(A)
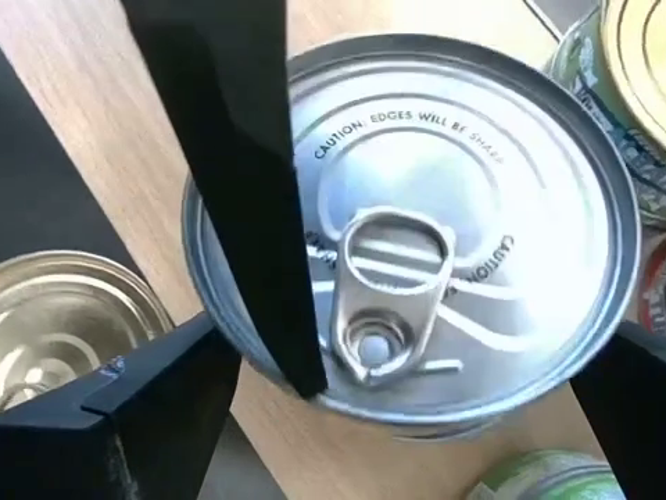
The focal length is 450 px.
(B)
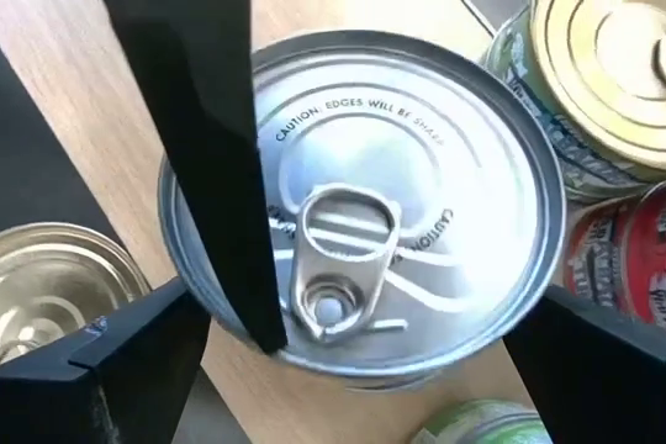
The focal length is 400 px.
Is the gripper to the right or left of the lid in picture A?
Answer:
Right.
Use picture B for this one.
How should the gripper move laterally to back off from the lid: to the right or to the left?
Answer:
Right.
